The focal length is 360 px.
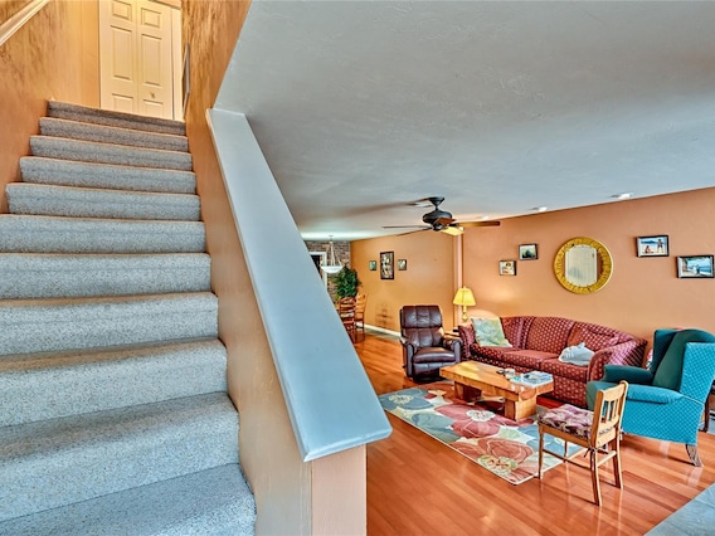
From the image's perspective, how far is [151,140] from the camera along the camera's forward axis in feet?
8.11

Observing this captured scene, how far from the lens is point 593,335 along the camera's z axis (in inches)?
173

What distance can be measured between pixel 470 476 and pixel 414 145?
8.06 ft

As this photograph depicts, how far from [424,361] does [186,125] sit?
4.07m

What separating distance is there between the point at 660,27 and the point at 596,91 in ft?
1.31

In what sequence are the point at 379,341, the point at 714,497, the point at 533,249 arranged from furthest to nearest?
the point at 379,341 > the point at 533,249 > the point at 714,497

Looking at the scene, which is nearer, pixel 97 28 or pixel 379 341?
pixel 97 28

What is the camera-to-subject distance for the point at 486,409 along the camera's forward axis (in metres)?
4.04

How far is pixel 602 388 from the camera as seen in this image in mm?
3213

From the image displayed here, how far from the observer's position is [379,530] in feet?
7.18

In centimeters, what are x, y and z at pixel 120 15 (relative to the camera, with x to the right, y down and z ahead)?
(-249, -265, 371)

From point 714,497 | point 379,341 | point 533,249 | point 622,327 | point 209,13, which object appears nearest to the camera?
point 209,13

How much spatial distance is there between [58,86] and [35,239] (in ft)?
5.71

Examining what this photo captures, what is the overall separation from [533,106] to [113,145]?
2417 mm

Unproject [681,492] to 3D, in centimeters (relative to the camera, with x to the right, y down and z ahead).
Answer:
(225, 156, 249)

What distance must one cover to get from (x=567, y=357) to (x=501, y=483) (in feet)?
7.55

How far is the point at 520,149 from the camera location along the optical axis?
2.19m

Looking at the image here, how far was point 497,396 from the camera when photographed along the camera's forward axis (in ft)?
13.1

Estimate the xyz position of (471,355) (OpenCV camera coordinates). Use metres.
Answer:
(1.69, 1.30, 5.31)

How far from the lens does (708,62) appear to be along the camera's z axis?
125cm

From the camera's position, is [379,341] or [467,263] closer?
[467,263]

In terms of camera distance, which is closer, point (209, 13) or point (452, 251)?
point (209, 13)

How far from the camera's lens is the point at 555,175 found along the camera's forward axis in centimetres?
286
